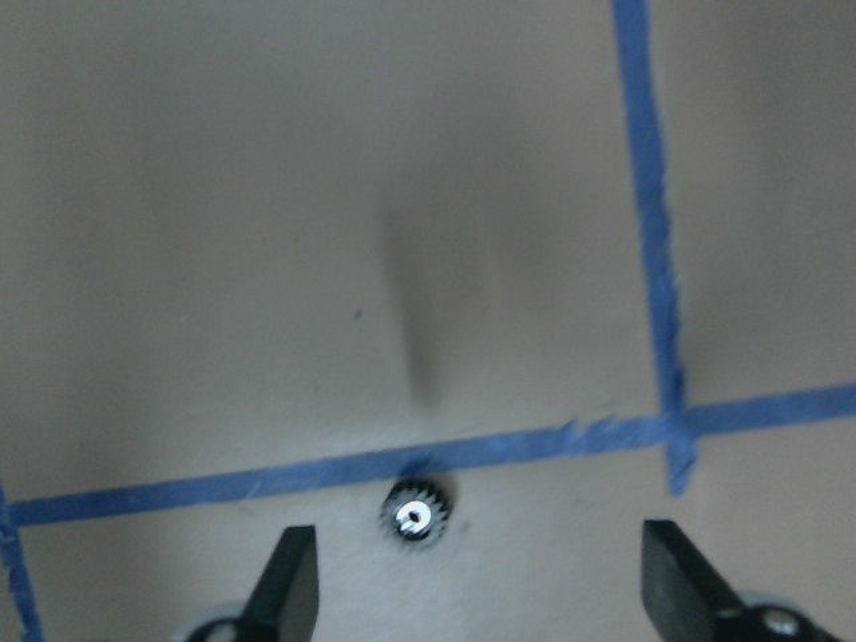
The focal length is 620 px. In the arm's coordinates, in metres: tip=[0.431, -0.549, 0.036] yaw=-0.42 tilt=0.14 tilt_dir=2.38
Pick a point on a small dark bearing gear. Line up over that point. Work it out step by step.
Small dark bearing gear: pixel (415, 511)
Going straight down, the gripper lands at: (485, 490)
Error right in the image ~ -0.024 m
Error up in the image ~ -0.007 m
Image right, in the arm's axes = (cos(yaw), sin(yaw)) = (cos(-0.42), sin(-0.42)) = (0.913, -0.408)
Image up, in the arm's axes = (-sin(yaw), cos(yaw)) = (0.408, 0.913)
Move = error right * image right + error up * image up = -0.024 * (0.913, -0.408) + (-0.007) * (0.408, 0.913) = (-0.025, 0.003) m
New position = tip + move = (0.431, -0.549) + (-0.025, 0.003) = (0.406, -0.546) m
Length of the move = sqrt((-0.025)**2 + 0.003**2) = 0.025 m
Already lined up (within 0.02 m)? 0.025 >= 0.02, so no
